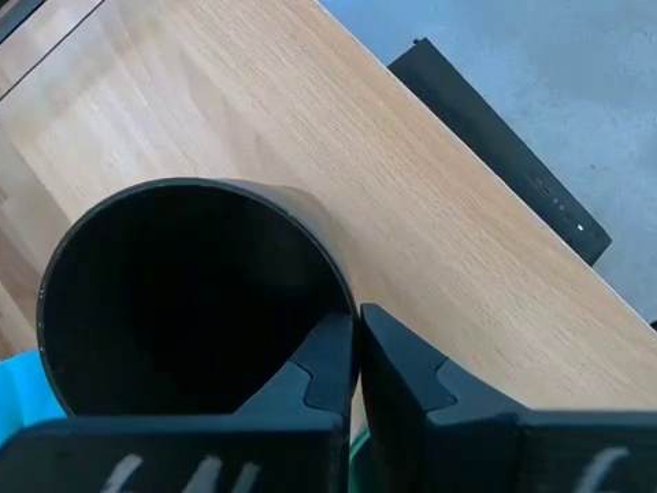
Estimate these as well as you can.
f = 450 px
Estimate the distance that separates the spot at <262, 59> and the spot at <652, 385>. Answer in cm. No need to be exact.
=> 26cm
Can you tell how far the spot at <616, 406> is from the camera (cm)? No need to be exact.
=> 21cm
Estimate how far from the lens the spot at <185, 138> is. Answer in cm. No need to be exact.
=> 26cm
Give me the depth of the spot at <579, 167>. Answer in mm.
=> 1180mm
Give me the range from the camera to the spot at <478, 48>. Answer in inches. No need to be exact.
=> 49in
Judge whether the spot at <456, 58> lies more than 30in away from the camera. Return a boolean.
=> True
